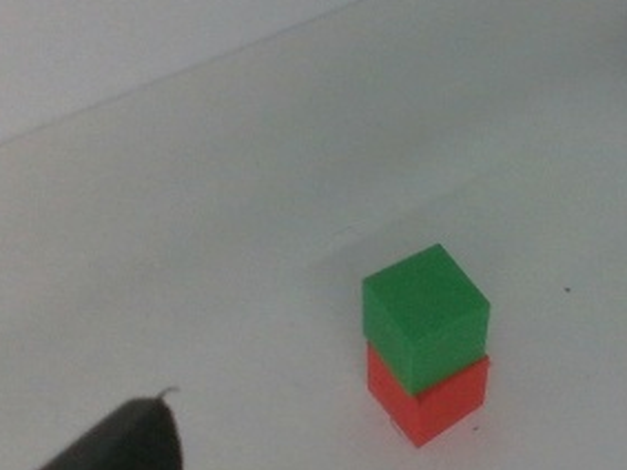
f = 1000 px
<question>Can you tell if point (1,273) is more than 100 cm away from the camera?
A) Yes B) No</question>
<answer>B</answer>
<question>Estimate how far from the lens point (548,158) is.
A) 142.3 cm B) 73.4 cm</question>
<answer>B</answer>
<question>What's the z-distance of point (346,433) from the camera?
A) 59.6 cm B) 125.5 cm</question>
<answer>A</answer>
